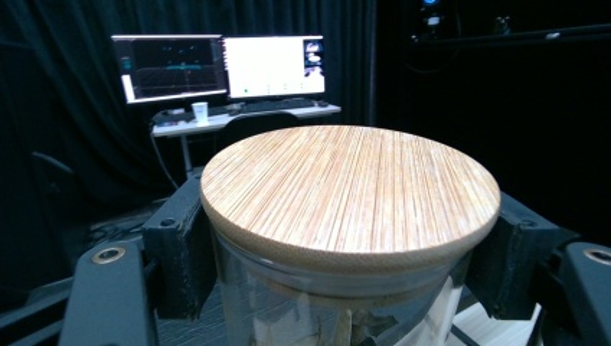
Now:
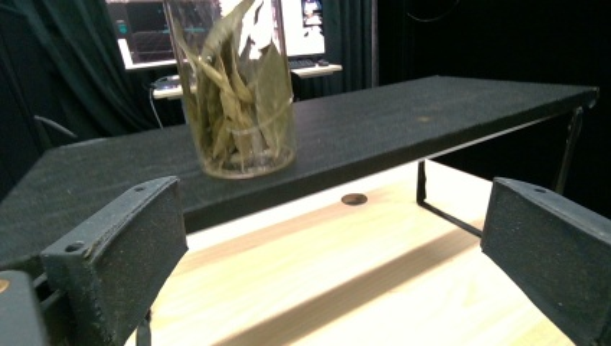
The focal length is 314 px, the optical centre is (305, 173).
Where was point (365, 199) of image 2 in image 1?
hidden
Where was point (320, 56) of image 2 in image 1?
[320, 96]
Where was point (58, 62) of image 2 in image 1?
[61, 93]
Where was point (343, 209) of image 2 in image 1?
hidden
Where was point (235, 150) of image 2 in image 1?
out of view
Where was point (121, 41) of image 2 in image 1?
[125, 76]
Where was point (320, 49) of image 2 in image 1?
[320, 89]
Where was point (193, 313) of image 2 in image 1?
out of view
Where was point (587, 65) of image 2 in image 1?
[577, 134]
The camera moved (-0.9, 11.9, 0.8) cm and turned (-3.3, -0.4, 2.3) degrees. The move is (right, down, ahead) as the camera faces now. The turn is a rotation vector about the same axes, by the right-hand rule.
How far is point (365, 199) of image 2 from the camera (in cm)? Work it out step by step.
Same point in image 1: hidden, so can't triangulate
Depth ≈ 58.9 cm
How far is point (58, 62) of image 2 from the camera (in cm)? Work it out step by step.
Same point in image 1: (61, 93)
Lens distortion: small
Corrected for the turn = (61, 93) rotated by (3.3, 0.4, -2.3) degrees = (57, 84)
Disparity in y = 84 − 62 = 22 px
Pixels from centre = 84 − 173 = -89 px
Depth = (focal length × move down − pixels from centre × move ahead) / disparity = (314 × 11.9 − (-89) × 0.8) / 22 = (3736.6 − (-71.2)) / 22 = 3807.8 / 22 = 173.1 cm
